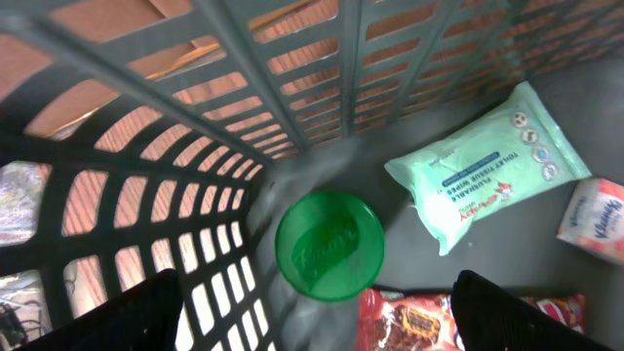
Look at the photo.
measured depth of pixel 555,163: 9.4in.
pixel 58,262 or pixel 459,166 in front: Pixel 58,262.
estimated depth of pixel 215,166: 7.4in.
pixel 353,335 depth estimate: 10.3in.
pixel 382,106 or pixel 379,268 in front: Pixel 379,268.
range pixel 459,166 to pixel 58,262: 9.4in.
